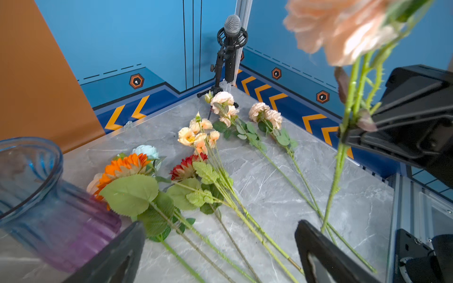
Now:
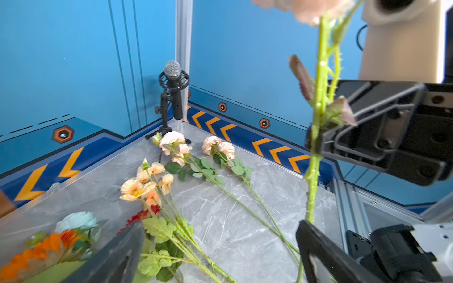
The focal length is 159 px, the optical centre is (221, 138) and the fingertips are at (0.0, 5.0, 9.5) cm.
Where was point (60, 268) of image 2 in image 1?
[139, 177]
